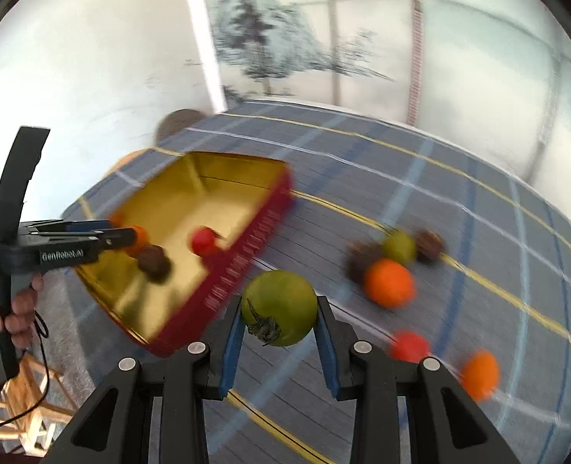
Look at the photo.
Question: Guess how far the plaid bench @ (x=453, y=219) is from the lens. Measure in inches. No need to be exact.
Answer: 10in

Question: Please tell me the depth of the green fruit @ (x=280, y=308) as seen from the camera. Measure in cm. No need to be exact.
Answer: 9cm

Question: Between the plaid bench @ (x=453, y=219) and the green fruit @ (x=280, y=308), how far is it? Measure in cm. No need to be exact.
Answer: 27cm

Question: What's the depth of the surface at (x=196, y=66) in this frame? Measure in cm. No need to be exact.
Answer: 137cm

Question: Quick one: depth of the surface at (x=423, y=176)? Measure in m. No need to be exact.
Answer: 0.31m

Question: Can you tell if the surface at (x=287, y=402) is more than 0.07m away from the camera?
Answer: yes

